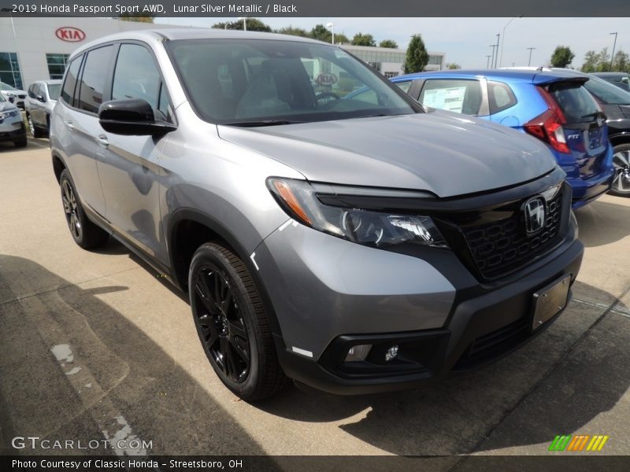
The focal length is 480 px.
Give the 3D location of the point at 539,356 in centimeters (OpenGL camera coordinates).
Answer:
(127, -68, -273)

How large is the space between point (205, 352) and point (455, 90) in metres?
4.09

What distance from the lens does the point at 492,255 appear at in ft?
6.32

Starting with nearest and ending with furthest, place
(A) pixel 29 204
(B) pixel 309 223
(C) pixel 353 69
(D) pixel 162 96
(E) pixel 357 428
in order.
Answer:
1. (B) pixel 309 223
2. (E) pixel 357 428
3. (D) pixel 162 96
4. (C) pixel 353 69
5. (A) pixel 29 204

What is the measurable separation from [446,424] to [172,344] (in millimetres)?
1637

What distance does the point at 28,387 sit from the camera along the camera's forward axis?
256cm

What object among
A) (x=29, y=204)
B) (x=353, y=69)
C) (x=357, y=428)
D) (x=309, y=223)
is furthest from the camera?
(x=29, y=204)

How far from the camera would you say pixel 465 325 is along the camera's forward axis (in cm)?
178

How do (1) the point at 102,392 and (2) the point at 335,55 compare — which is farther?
(2) the point at 335,55

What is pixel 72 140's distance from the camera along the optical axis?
3932 millimetres

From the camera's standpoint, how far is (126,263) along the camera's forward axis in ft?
14.0

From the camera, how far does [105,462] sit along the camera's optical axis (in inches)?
81.2

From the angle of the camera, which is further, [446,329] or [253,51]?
[253,51]

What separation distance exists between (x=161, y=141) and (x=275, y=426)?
1.55m

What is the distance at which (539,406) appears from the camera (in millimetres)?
2326

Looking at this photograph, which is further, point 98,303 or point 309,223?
point 98,303

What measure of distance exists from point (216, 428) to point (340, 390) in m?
0.74

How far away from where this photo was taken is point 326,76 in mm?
3070

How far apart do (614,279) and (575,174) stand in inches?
43.5

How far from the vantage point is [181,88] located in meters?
2.51

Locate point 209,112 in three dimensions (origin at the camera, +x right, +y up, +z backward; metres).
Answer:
(-0.53, 0.62, -2.43)

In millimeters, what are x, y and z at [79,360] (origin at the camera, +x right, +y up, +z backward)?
(-1354, -719, -2781)

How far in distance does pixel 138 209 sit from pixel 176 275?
54 cm
